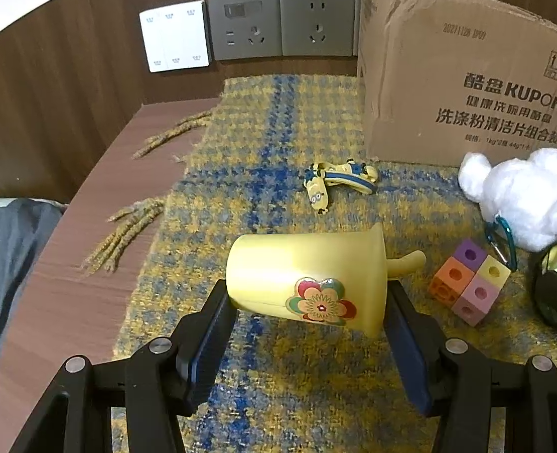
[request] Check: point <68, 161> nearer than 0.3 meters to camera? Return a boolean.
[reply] false
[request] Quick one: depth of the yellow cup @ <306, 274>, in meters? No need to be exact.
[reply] 0.10 meters
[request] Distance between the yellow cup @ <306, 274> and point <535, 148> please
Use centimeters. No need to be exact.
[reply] 26 centimeters
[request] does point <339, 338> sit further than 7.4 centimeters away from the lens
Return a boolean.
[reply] true
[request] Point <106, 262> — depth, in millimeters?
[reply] 218 millimeters
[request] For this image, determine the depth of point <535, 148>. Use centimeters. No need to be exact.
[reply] 20 centimeters
